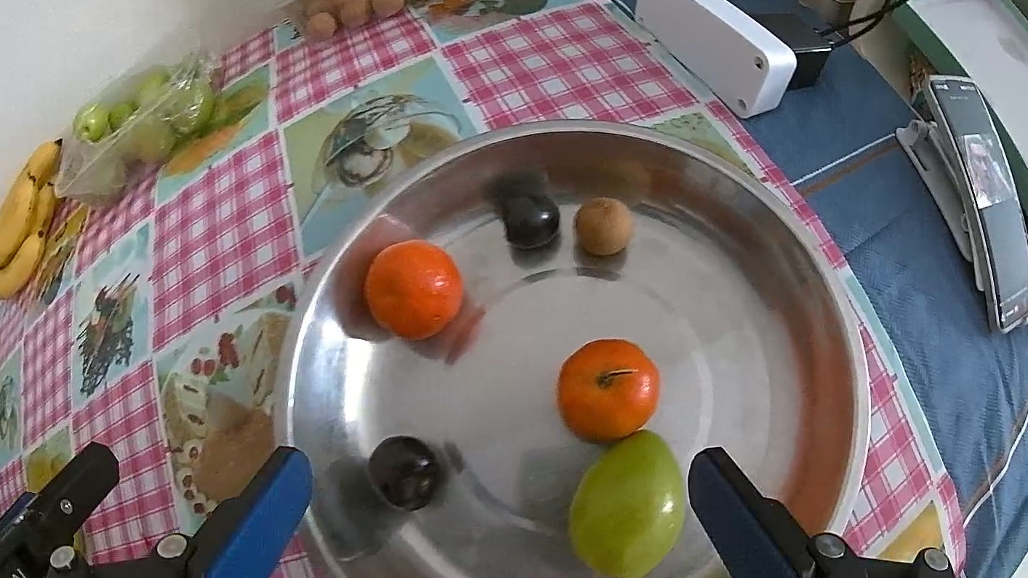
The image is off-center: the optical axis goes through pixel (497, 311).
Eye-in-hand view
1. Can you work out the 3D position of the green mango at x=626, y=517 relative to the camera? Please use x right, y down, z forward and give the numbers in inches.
(1.6, 2.4, 5.0)
